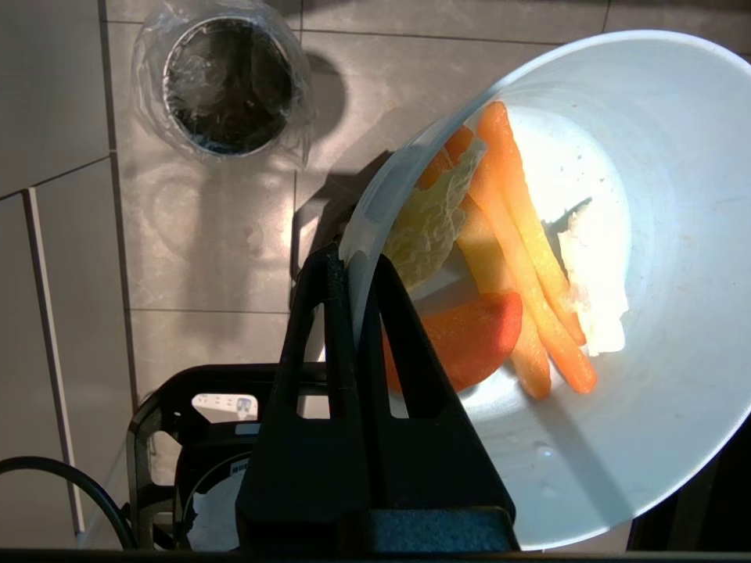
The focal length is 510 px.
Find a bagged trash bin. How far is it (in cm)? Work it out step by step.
Position in the image: (220, 67)
Endpoints: (131, 76), (309, 83)
Span in the image = √((309 - 131)² + (83 - 76)²) = 178 px
Physical span ≈ 25.9 cm
Distance = focal length × physical span / span in the image = 510 × 25.9 / 178 = 74.2 cm
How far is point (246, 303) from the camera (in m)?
1.17
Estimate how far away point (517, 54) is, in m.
0.99
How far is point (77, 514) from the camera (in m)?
0.84
